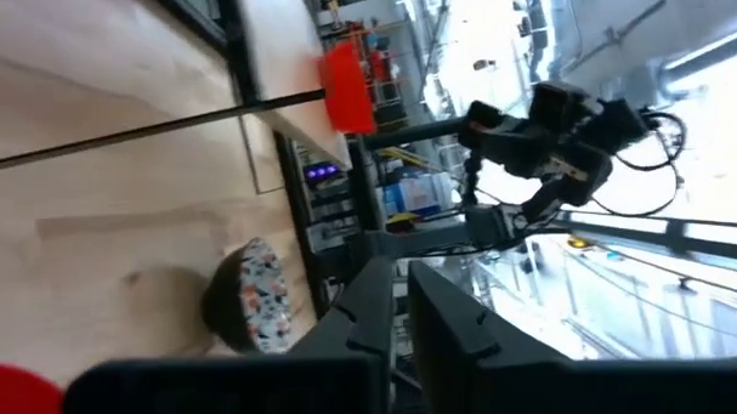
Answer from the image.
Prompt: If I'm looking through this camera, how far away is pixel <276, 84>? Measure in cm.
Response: 22.7 cm

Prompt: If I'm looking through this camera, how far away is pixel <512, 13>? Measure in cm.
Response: 316.8 cm

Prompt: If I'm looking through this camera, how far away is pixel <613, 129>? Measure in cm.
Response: 43.1 cm

